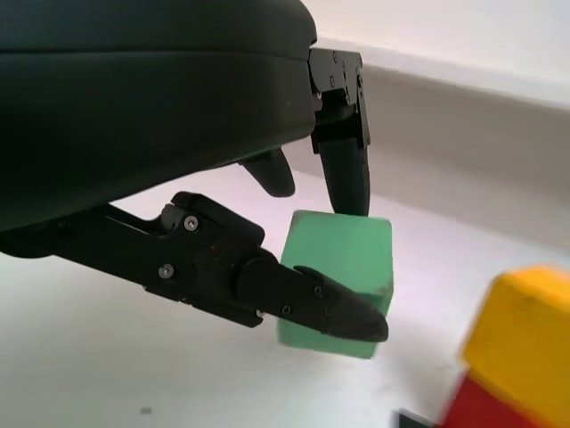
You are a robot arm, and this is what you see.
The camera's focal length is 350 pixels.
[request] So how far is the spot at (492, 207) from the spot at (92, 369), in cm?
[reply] 56.0 cm
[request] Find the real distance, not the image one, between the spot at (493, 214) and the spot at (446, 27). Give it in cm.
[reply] 28.8 cm
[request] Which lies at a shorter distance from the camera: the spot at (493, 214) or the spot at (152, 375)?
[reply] the spot at (152, 375)
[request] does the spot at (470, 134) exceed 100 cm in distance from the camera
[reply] no
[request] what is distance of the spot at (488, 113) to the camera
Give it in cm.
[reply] 50.3 cm
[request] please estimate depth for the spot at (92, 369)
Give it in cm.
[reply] 18.5 cm
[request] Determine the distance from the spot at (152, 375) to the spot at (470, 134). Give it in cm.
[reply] 52.6 cm
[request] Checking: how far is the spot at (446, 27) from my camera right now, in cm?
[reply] 49.8 cm
